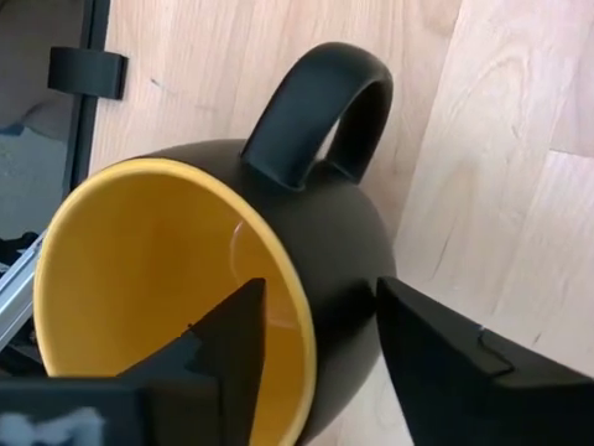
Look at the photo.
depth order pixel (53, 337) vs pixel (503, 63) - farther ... Pixel (503, 63).
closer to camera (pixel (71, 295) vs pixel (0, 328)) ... Pixel (71, 295).
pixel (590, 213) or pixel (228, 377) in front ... Pixel (228, 377).
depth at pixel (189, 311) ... 158 mm.
